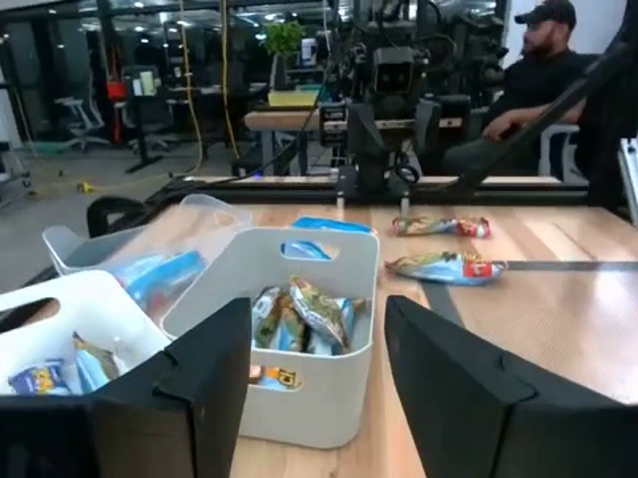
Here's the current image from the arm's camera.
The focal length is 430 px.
Question: What's the distance to the surface at (x=299, y=45) from the camera position?
Answer: 8.8 ft.

Question: depth of the surface at (x=162, y=162)
Answer: 13.6 ft.

Question: Looking at this photo, what's the depth of the surface at (x=72, y=68)?
Answer: 13.0 ft.

Question: Which of these two is further from the camera: the surface at (x=140, y=120), the surface at (x=343, y=229)?
Answer: The surface at (x=140, y=120).

Question: Which of the two, the surface at (x=68, y=365) or the surface at (x=402, y=49), is further from the camera?
Answer: The surface at (x=402, y=49).

